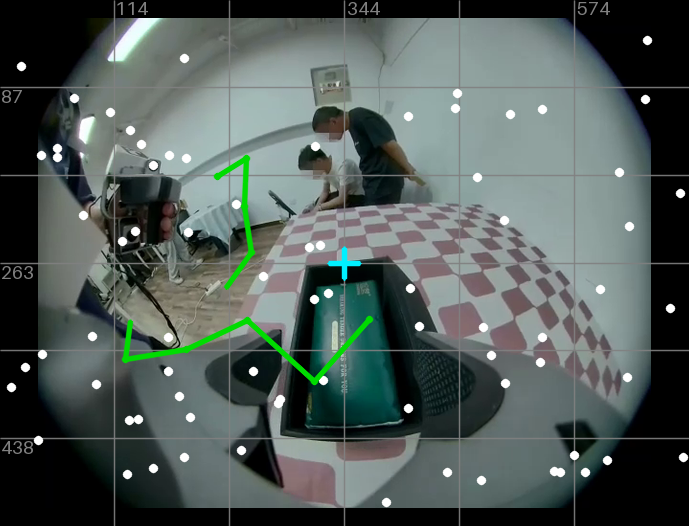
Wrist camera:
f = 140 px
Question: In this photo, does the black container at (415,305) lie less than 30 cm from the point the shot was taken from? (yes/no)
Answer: yes

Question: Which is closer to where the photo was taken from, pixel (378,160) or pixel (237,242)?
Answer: pixel (378,160)

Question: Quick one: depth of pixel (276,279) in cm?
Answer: around 33.7 cm

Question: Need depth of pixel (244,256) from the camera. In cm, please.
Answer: around 186.4 cm

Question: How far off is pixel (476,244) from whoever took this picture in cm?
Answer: around 35.0 cm

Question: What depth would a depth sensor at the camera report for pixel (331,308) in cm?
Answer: around 16.5 cm

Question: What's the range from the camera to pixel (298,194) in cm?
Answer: around 221.0 cm

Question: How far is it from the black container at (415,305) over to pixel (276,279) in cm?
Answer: around 31.0 cm

